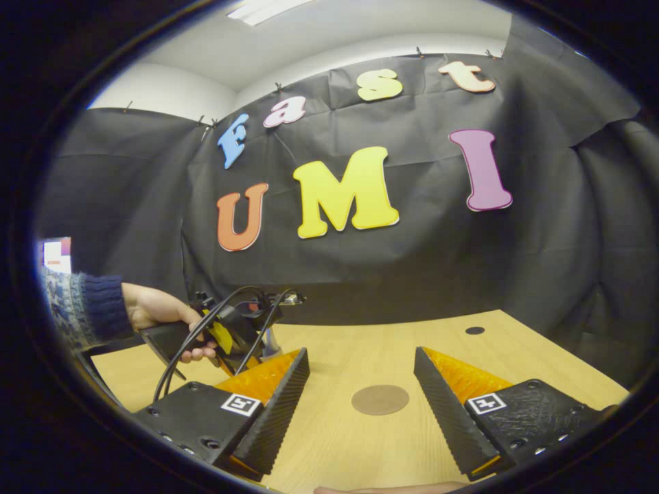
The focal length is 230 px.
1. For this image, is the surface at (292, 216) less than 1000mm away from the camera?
yes
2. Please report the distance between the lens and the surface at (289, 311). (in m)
0.786m.
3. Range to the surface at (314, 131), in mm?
Somewhere near 817mm.
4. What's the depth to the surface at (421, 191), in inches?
I'd say 23.9in.
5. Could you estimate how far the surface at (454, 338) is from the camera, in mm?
Somewhere near 430mm.
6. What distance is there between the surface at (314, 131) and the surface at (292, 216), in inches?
The distance is about 16.9in.
